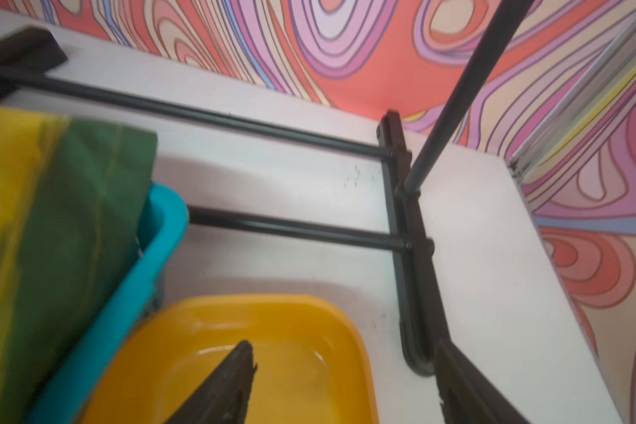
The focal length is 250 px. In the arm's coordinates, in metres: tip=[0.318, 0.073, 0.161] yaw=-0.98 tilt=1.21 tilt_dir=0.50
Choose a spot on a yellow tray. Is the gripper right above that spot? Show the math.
Yellow tray: at (311, 395)
Spot straight below the gripper: (300, 409)
Error right in the image ≈ 0.008 m
Error up in the image ≈ 0.008 m
Image right, in the arm's axes = (cos(yaw), sin(yaw)) = (cos(-0.98), sin(-0.98)) = (0.557, -0.830)
Image up, in the arm's axes = (-sin(yaw), cos(yaw)) = (0.830, 0.557)
Move = error right · image right + error up · image up = 0.008 · (0.557, -0.830) + 0.008 · (0.830, 0.557) = (0.011, -0.002) m
New position = tip + move = (0.318, 0.073) + (0.011, -0.002) = (0.329, 0.071) m
Distance to move = √(0.011² + (-0.002)²) = 0.011 m
Lined up (within 0.02 m)? 0.011 < 0.02, so yes
